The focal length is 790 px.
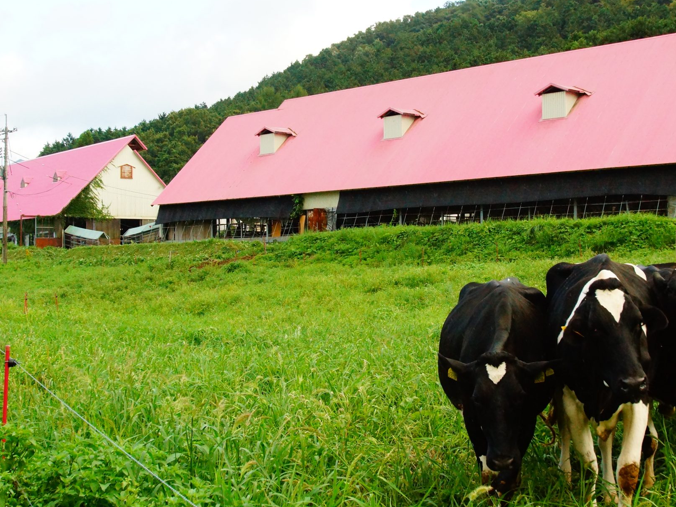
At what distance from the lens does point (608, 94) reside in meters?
24.8

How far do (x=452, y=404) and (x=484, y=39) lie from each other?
145 ft

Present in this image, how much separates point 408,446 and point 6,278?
78.9 feet

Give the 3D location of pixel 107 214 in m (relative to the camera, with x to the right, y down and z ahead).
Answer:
(-12.05, -2.08, 41.84)

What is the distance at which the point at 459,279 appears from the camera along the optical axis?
17.1 meters

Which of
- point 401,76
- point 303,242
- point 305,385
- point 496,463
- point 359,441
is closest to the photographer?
point 496,463

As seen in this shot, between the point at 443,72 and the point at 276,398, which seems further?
the point at 443,72

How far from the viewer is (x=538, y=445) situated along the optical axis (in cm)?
621

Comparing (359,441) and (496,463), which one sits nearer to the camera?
(496,463)

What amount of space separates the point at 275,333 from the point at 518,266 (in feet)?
24.8

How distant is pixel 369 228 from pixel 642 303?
63.3ft

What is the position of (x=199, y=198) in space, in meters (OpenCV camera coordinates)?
(-5.75, -2.28, 33.22)

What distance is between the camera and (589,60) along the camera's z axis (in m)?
27.1

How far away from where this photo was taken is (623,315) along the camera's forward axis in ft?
17.3

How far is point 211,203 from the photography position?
33089mm

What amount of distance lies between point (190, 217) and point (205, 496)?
30.1 m

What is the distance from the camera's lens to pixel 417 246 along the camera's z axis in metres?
22.3

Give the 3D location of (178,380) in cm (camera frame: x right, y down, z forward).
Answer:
(-151, 120, 762)

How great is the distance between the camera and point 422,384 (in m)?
7.60

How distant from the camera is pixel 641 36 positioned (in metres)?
37.0

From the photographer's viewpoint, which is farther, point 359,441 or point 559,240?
point 559,240

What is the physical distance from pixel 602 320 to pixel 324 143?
27162 mm

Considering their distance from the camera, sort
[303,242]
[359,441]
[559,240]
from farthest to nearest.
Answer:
[303,242] → [559,240] → [359,441]
